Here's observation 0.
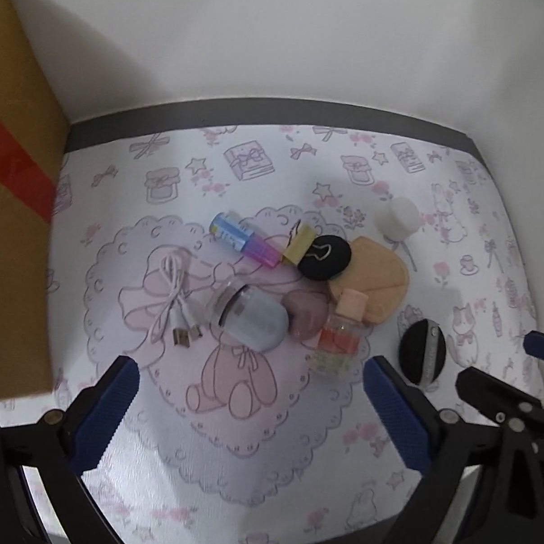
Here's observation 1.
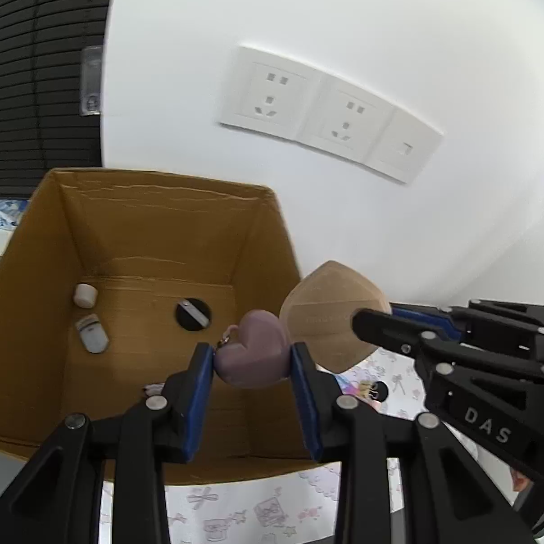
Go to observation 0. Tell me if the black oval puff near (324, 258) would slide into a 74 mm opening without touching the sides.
Yes.
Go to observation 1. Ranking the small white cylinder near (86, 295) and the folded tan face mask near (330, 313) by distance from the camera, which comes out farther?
The small white cylinder.
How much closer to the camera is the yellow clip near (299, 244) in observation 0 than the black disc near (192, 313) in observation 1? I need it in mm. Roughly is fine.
205 mm.
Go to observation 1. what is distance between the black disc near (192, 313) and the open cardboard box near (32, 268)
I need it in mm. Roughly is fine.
239 mm.
